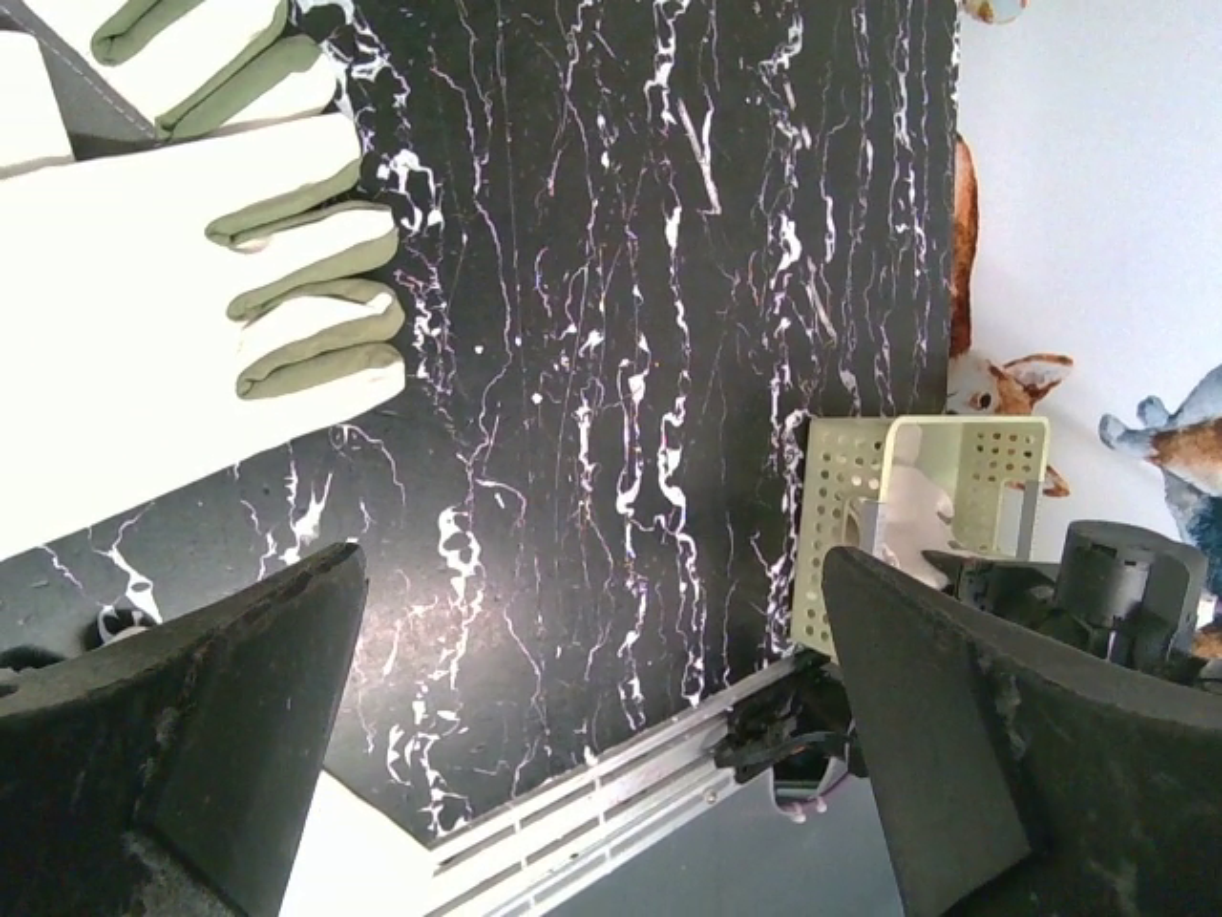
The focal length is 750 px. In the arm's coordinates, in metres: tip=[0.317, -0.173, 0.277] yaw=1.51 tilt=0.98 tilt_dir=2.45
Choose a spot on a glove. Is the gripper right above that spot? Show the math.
Glove: pixel (138, 390)
Where the gripper would land: (236, 448)
Offset right in the picture ≈ -0.038 m
Offset up in the picture ≈ 0.027 m
Picture right, in the arm's axes = (cos(yaw), sin(yaw)) = (cos(1.51), sin(1.51)) = (0.061, 0.998)
Picture up, in the arm's axes = (-sin(yaw), cos(yaw)) = (-0.998, 0.061)
Move = offset right × picture right + offset up × picture up = -0.038 × (0.061, 0.998) + 0.027 × (-0.998, 0.061) = (-0.029, -0.036) m
Goal = tip + move = (0.317, -0.173) + (-0.029, -0.036) = (0.288, -0.209) m
Distance to move = √((-0.029)² + (-0.036)²) = 0.046 m
Lined up (within 0.02 m)? 0.046 ≥ 0.02, so no
